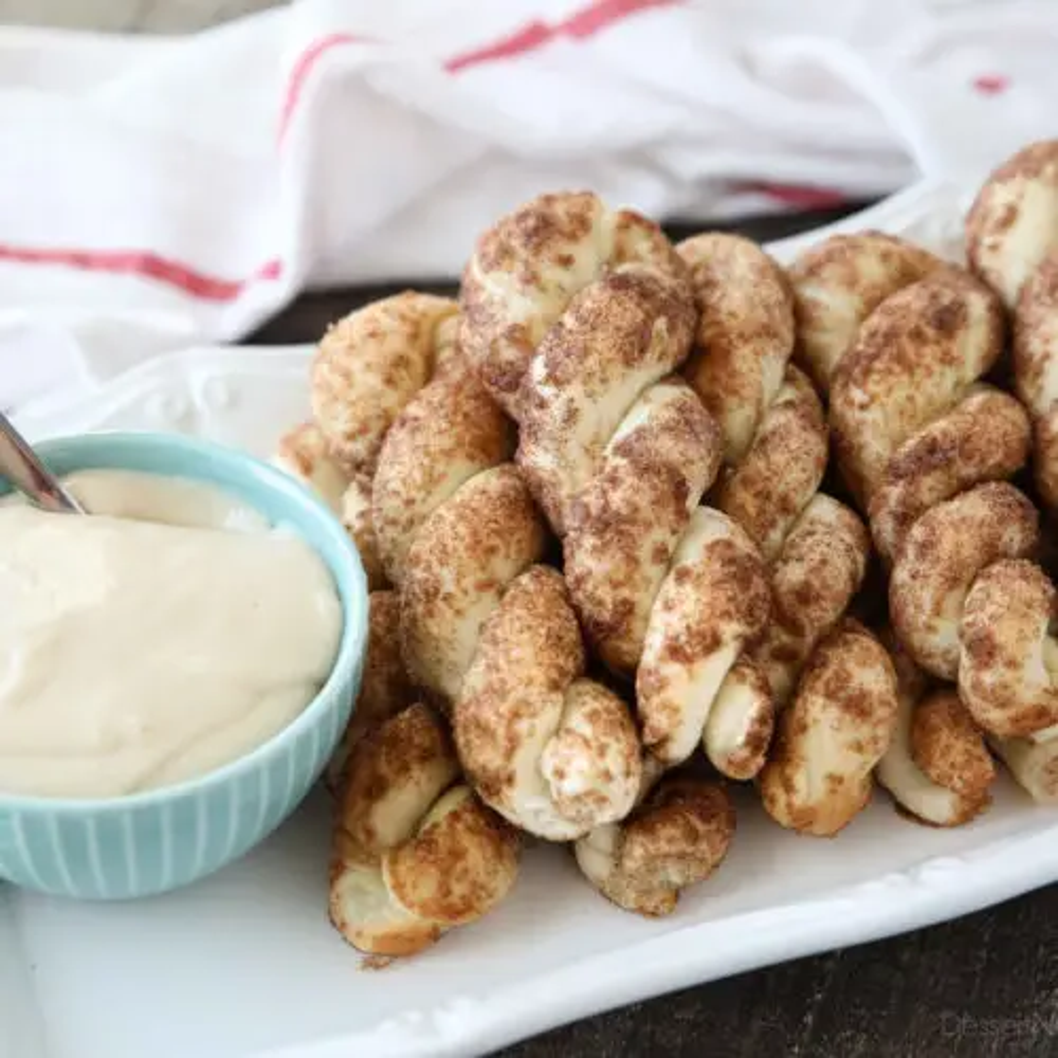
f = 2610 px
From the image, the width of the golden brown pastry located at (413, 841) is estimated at 3.5 cm.
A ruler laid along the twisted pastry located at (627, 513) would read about 13.5 cm.
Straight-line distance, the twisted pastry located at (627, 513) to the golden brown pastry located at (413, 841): 7.5 cm.
